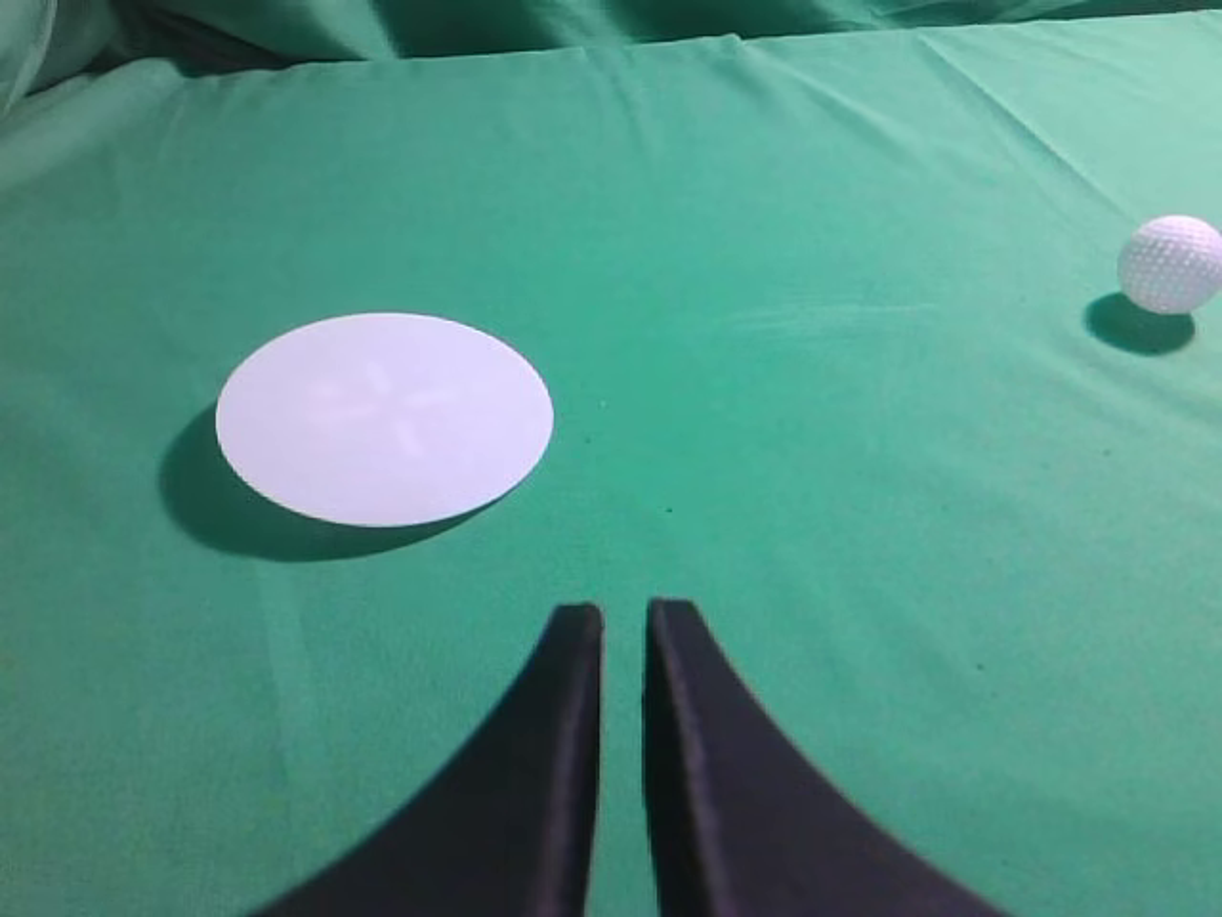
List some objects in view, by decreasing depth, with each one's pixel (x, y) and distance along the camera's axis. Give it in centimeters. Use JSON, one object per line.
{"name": "white golf ball", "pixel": [1169, 266], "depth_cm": 37.3}
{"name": "white round plate", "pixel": [382, 419], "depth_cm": 33.8}

